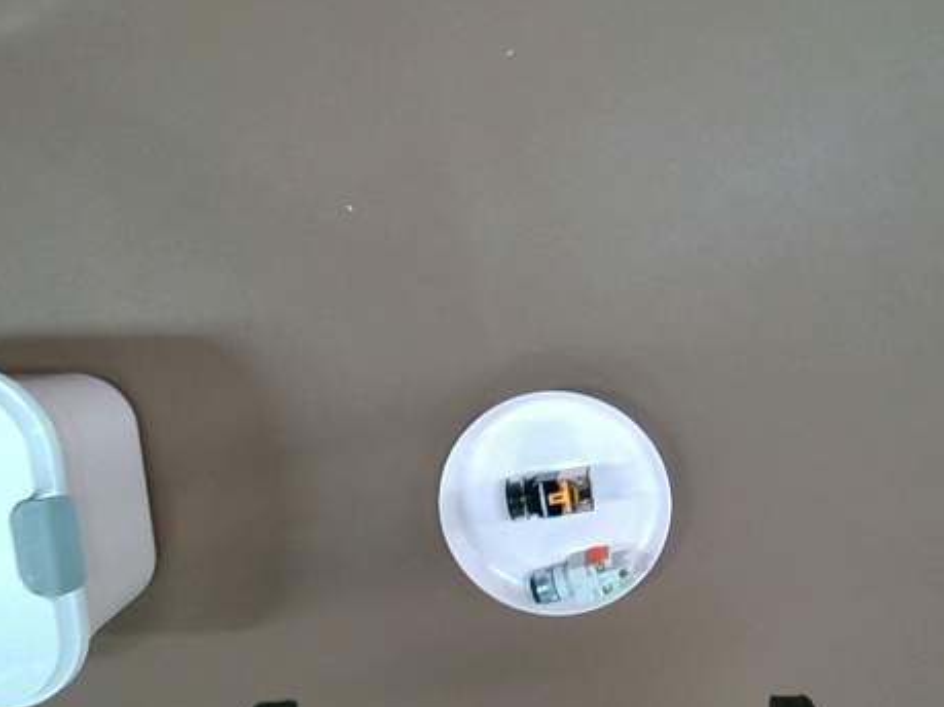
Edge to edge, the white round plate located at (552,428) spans 185 millimeters.
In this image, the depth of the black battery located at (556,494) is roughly 612 millimeters.
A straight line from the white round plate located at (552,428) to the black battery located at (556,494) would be 53 millimeters long.
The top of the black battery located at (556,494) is 34 millimeters above the table.
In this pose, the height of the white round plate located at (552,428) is 16 millimeters.
